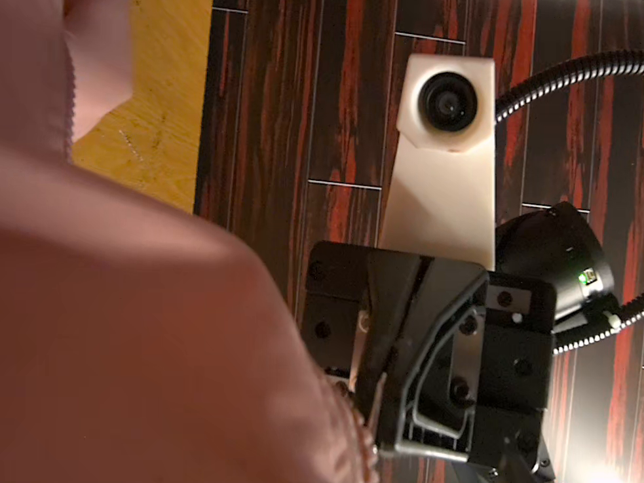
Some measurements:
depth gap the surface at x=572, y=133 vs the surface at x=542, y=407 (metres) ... 0.48
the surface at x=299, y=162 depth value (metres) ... 0.68
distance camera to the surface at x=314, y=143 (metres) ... 0.68
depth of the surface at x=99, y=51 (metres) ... 0.26
